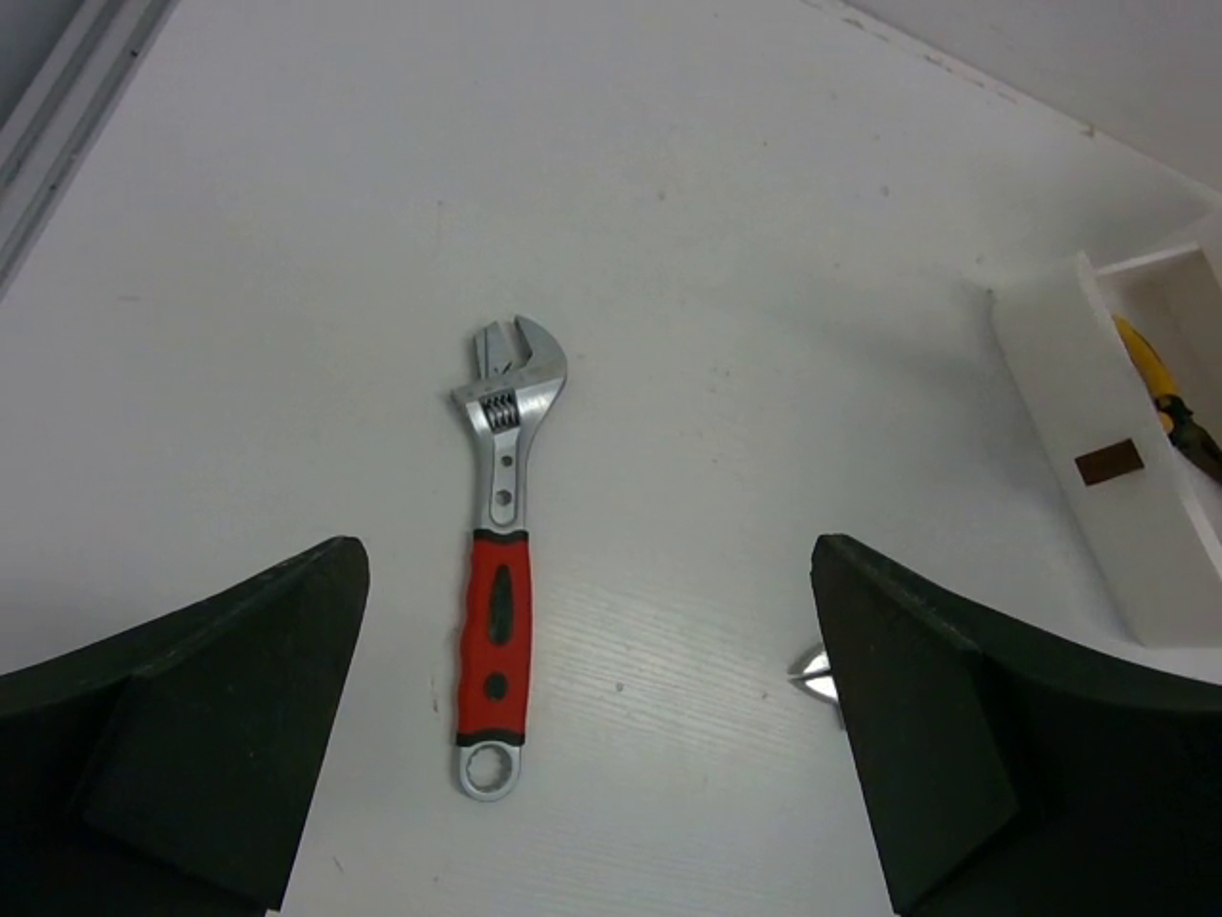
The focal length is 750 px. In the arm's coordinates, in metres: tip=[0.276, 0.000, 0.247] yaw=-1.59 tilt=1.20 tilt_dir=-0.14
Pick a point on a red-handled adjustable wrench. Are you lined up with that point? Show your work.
Red-handled adjustable wrench: pixel (501, 595)
Where the gripper would land if it went straight down: (466, 637)
Error right in the picture: about 0.016 m
Error up in the picture: about 0.021 m
Picture right, in the arm's axes = (cos(yaw), sin(yaw)) = (cos(-1.59), sin(-1.59)) = (-0.019, -1.000)
Picture up, in the arm's axes = (-sin(yaw), cos(yaw)) = (1.000, -0.019)
Move = error right * picture right + error up * picture up = 0.016 * (-0.019, -1.000) + 0.021 * (1.000, -0.019) = (0.021, -0.016) m
New position = tip + move = (0.276, 0.000) + (0.021, -0.016) = (0.297, -0.016) m
Length of the move = sqrt(0.021^2 + (-0.016)^2) = 0.026 m
Lined up (within 0.02 m)? 0.026 >= 0.02, so no
